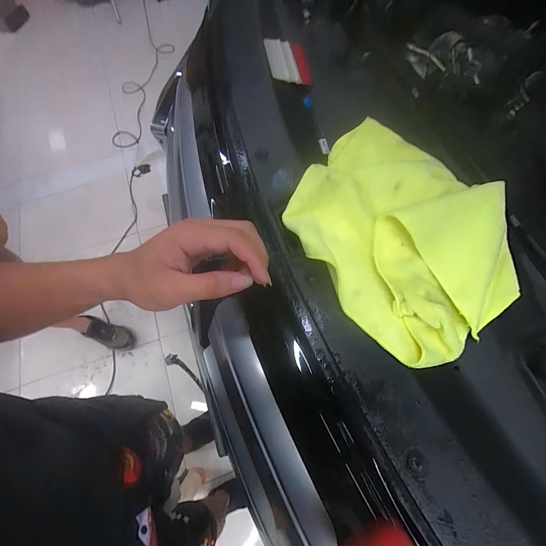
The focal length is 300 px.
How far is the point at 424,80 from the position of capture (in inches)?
23.53

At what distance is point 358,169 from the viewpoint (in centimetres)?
39.6

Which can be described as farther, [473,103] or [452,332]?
[473,103]

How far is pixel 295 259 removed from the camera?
0.36 m

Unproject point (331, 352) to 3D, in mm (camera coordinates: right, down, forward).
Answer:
(62, 84, 316)

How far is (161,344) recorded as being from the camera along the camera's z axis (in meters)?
1.33

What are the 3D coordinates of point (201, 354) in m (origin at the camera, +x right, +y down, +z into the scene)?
(-0.113, 0.130, 0.469)

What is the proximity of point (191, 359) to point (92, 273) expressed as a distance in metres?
1.15

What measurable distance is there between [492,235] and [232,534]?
130.9 cm

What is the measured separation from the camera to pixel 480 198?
0.33 metres

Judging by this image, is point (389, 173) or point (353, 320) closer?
point (353, 320)

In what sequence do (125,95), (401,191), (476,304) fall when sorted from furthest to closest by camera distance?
(125,95)
(401,191)
(476,304)

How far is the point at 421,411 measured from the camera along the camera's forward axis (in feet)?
0.94

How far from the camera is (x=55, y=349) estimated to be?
127.1cm

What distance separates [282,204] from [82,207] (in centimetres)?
173.5

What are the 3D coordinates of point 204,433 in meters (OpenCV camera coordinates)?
(-0.269, 0.632, 1.170)

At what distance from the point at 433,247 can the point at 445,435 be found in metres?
0.19

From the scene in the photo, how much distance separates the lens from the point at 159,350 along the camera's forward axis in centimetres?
131.5

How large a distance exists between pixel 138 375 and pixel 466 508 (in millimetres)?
1278

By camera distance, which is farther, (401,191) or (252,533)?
(252,533)

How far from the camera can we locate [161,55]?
7.585ft

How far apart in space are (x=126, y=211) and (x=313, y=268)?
1.73 meters

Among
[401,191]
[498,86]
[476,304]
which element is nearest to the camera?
[476,304]
